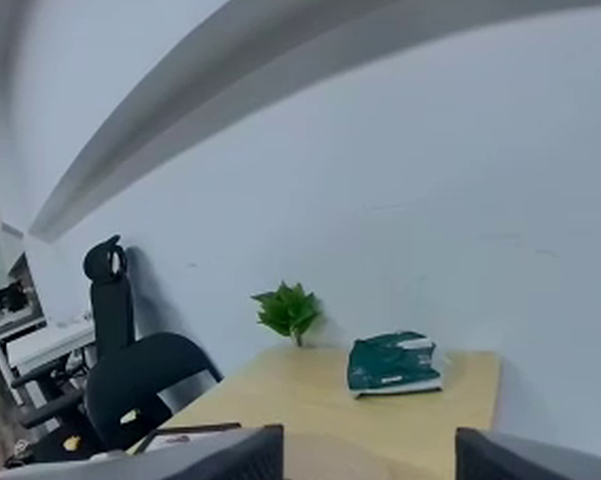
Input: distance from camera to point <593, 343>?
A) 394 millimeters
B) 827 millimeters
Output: A
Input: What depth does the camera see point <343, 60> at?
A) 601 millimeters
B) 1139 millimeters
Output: A
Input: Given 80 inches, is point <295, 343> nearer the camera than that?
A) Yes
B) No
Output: A
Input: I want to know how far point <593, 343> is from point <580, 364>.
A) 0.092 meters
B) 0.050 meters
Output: B
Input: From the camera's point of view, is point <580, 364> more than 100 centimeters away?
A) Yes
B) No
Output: B
